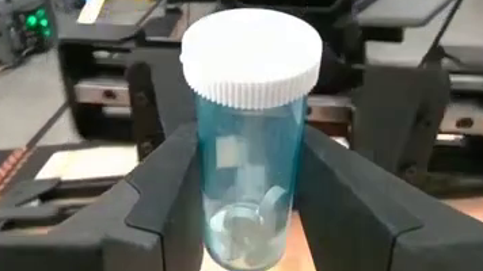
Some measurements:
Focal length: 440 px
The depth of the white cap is eight centimetres.
